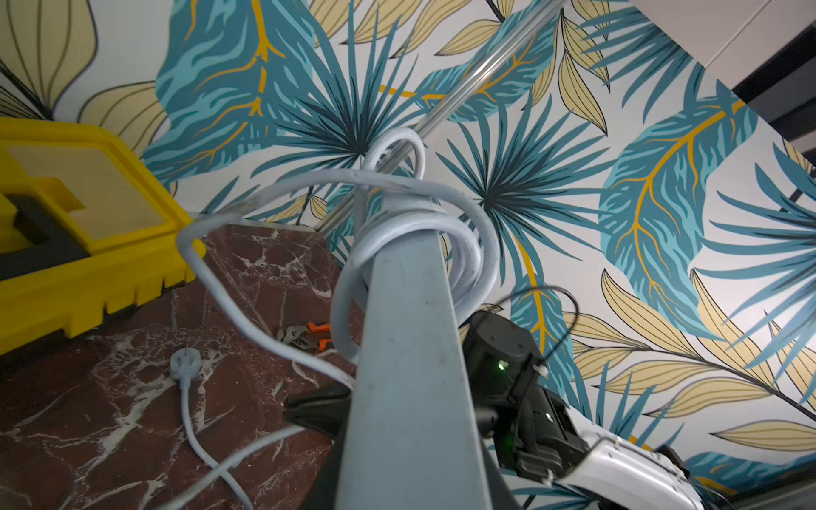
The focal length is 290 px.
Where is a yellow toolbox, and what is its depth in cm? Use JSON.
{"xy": [92, 222], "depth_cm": 25.0}
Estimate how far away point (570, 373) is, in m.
0.679
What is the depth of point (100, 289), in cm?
24.1
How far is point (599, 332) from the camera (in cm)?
65.6
